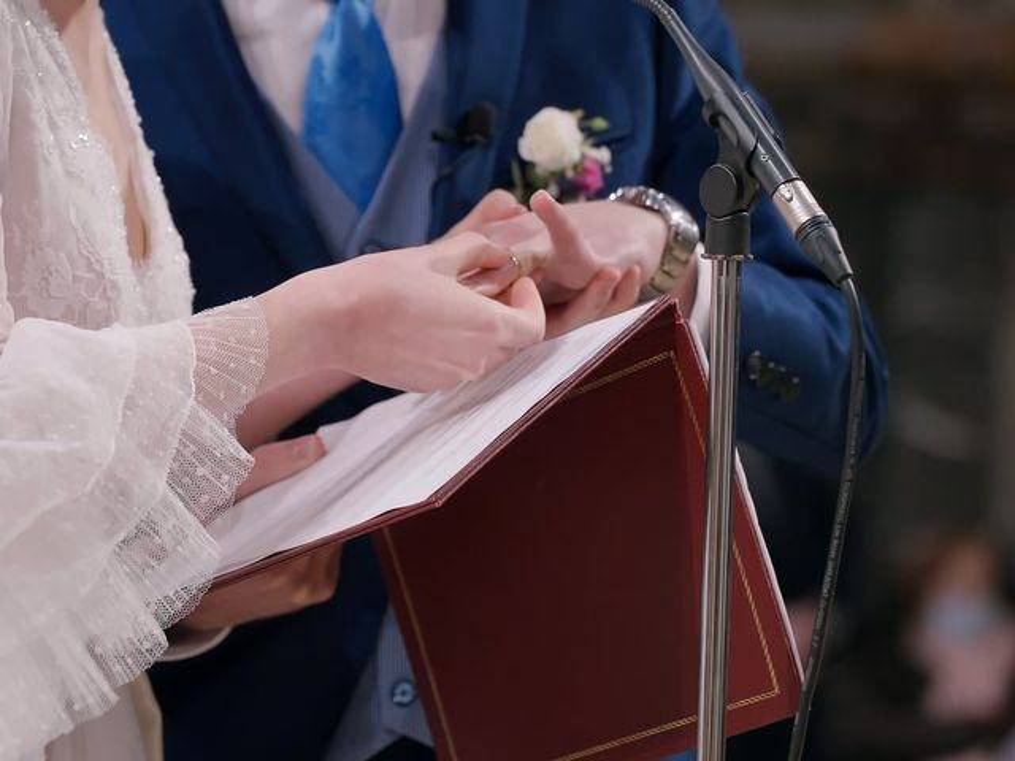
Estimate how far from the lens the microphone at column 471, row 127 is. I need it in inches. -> About 68.9 in from the camera.
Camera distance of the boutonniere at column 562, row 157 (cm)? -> Maybe 173.4 cm.
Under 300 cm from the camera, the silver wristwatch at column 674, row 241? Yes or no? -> yes
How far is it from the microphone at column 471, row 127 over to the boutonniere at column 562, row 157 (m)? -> Best guess: 0.066 m.
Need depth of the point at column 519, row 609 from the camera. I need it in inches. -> It's roughly 60.5 in from the lens.
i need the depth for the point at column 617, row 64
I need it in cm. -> Somewhere near 181.2 cm.
